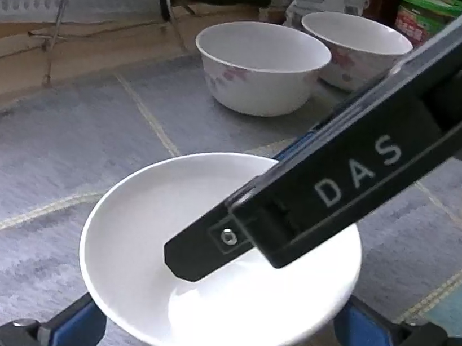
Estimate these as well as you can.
the white bowl seen at [258, 84] how wide
Give it in inches. Return JSON.
=> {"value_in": 3.4}
